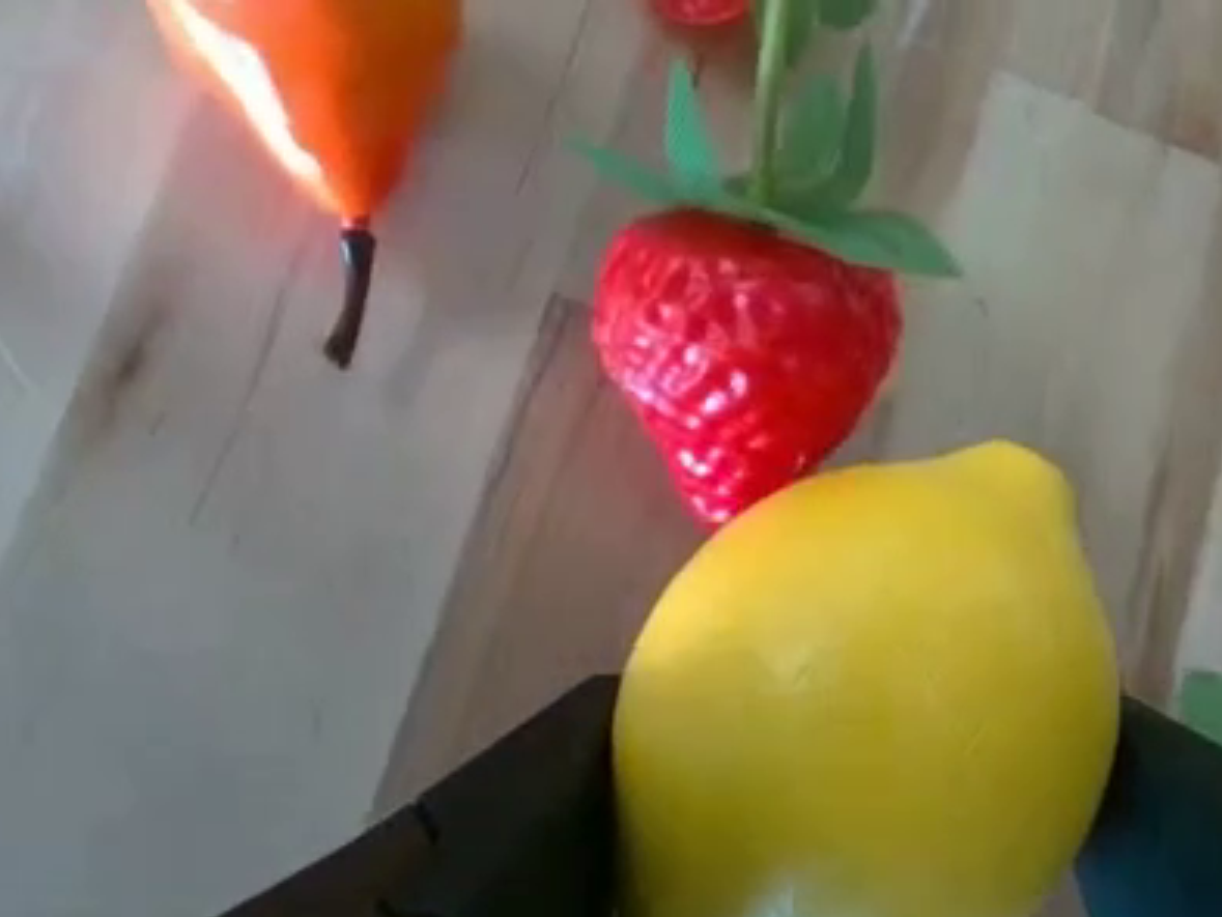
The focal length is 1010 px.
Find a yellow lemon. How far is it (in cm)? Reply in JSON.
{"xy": [859, 747], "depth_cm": 7.6}
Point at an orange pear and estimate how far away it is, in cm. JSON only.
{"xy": [340, 76], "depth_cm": 9.7}
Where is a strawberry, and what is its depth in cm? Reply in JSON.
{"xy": [744, 352], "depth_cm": 9.5}
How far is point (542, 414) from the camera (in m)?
0.116
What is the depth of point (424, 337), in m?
0.114
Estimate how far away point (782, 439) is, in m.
0.099
